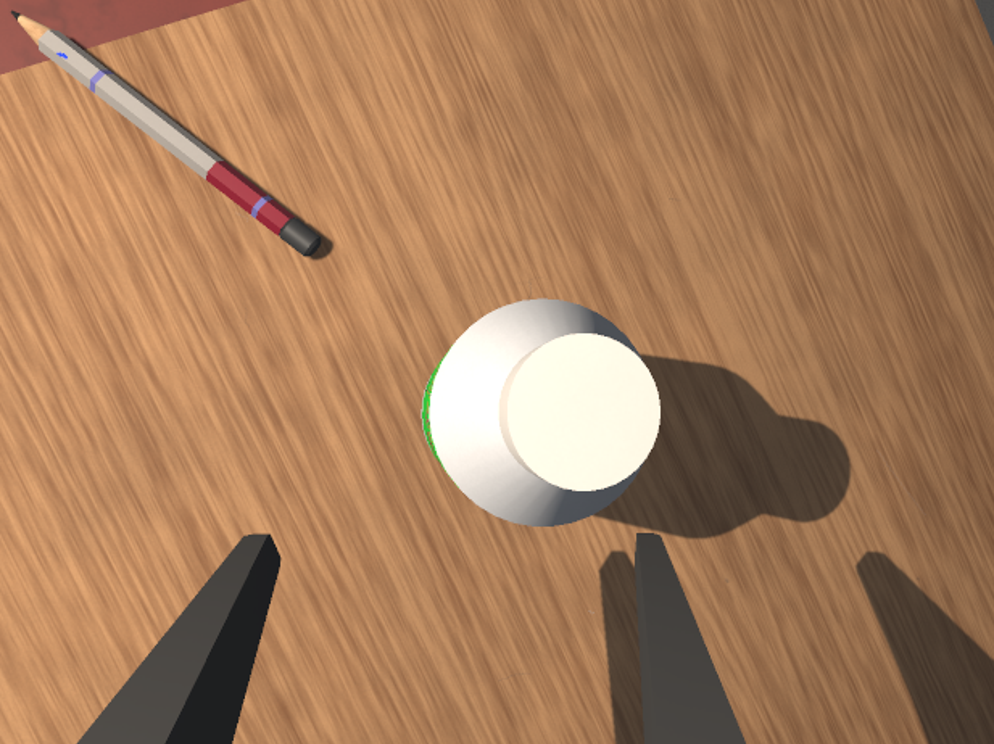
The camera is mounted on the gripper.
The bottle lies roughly 29 millimeters from the fingertips.
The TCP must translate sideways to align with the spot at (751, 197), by 89 millimeters right.
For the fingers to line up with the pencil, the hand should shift 107 millimeters left.
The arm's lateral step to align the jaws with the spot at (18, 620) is 149 millimeters left.
